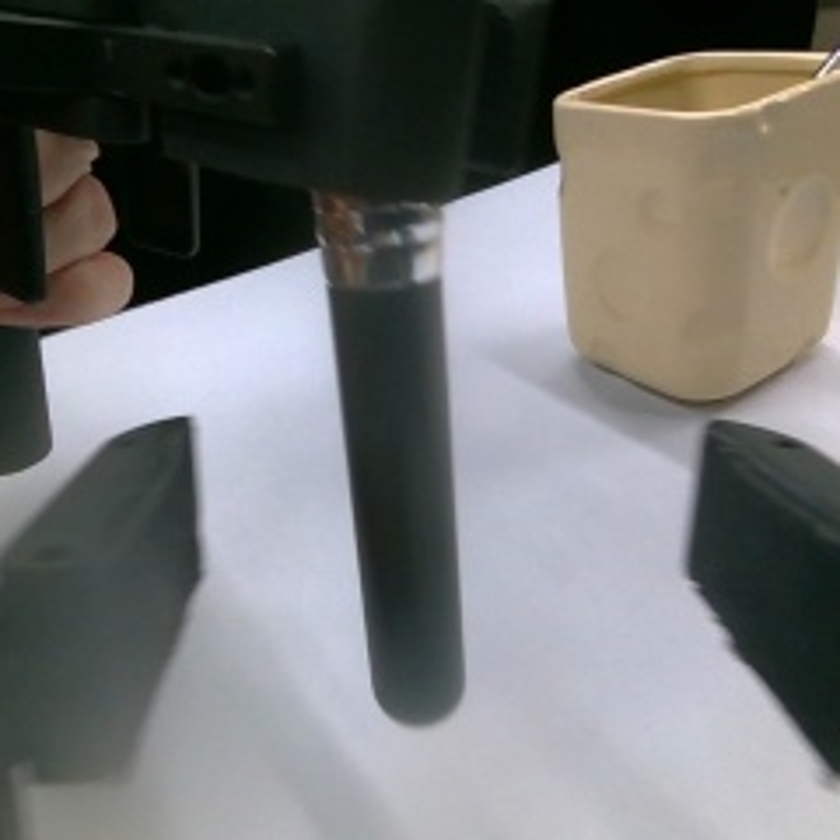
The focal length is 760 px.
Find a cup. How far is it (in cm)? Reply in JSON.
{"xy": [705, 138], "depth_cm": 22.7}
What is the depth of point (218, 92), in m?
0.09
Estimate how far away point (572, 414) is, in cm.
29.7
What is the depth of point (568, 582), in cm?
22.5
